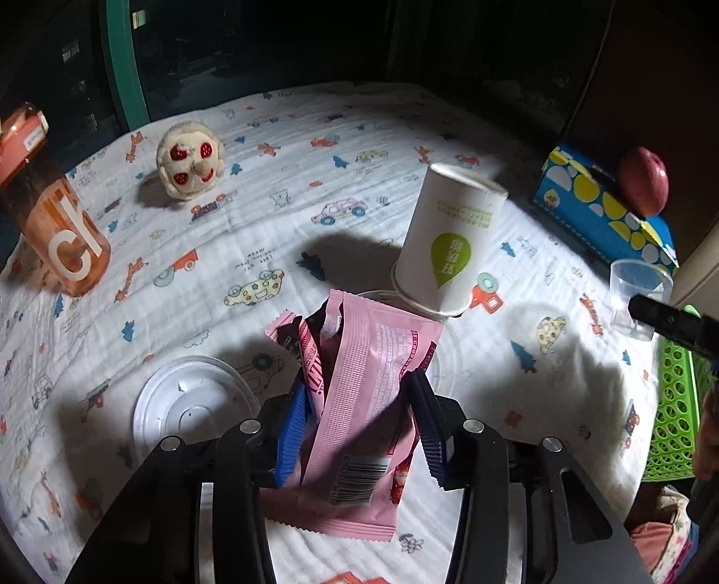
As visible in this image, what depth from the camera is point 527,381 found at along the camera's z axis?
0.584 ft

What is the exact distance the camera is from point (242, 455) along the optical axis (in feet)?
0.205

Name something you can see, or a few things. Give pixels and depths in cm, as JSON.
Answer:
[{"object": "crumpled pink foil snack wrapper", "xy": [360, 395], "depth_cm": 10.5}, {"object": "round white plastic lid", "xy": [189, 404], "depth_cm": 15.0}, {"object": "upturned white paper cup", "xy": [450, 242], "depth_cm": 15.0}, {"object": "printed white cloth", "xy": [279, 148], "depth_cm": 31.5}]

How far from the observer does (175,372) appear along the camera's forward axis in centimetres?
15.3

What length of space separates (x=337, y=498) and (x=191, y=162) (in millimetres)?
297

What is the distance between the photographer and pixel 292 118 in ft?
1.233

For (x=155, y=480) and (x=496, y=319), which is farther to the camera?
(x=496, y=319)

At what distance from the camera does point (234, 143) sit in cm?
32.6

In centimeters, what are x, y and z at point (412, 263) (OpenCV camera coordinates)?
(3.4, -2.7, 17.3)

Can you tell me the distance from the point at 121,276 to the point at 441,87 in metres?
0.762

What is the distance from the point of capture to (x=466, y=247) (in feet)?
0.492

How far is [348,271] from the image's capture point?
218 millimetres

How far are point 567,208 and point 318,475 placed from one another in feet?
1.230

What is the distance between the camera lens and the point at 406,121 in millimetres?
394

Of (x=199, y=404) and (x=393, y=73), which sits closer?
(x=199, y=404)

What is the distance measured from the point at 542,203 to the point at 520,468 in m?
0.347

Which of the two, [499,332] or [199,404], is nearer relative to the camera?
[199,404]

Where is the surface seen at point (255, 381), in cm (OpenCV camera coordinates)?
(-6.7, 4.9, 16.7)
